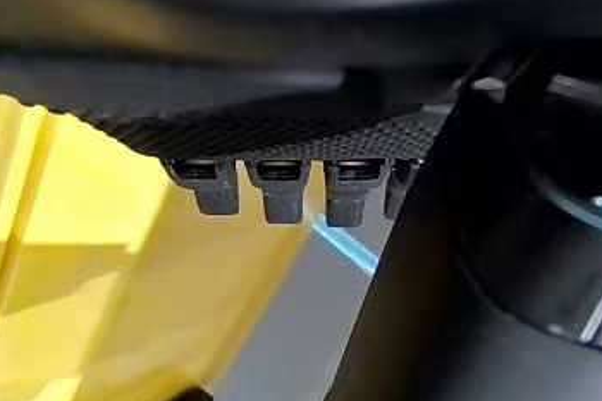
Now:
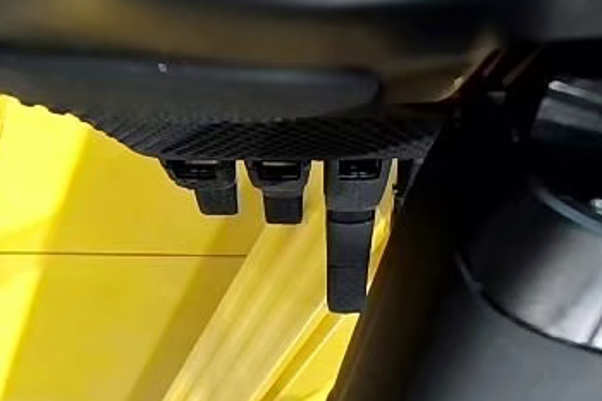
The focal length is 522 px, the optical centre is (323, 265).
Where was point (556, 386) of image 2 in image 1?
on the gripper
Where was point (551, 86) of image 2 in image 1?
on the gripper
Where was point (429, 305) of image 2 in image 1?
on the gripper
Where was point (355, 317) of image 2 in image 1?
hidden
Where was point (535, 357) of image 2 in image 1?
on the gripper
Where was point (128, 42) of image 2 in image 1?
on the gripper
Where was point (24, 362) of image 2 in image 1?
out of view
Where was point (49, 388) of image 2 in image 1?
out of view
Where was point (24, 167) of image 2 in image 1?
out of view
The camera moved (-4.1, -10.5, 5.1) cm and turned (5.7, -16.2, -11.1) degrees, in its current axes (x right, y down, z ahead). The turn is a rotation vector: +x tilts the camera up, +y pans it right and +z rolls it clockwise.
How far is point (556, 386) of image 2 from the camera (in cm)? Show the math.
In image 1: it moves with the camera, so can't triangulate
Estimated depth ≈ 5.2 cm
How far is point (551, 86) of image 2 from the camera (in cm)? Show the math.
In image 1: it moves with the camera, so can't triangulate
Estimated depth ≈ 4.8 cm
